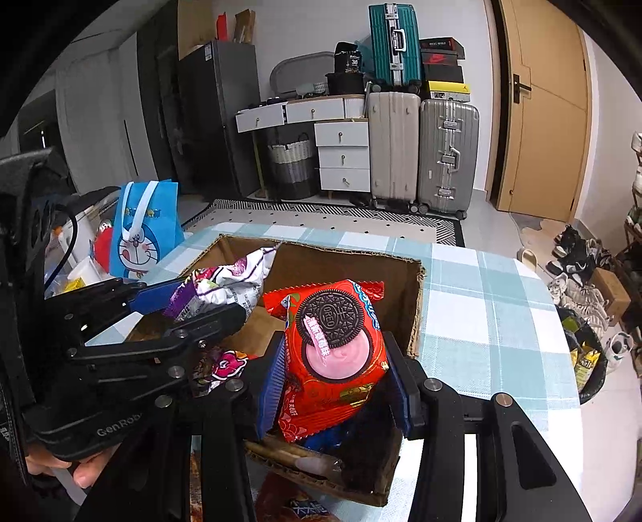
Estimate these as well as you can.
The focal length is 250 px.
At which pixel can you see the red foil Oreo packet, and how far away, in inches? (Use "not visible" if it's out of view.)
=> (333,345), 3.9 inches
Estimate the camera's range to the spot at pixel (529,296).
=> 11.8 inches.
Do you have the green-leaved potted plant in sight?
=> No.
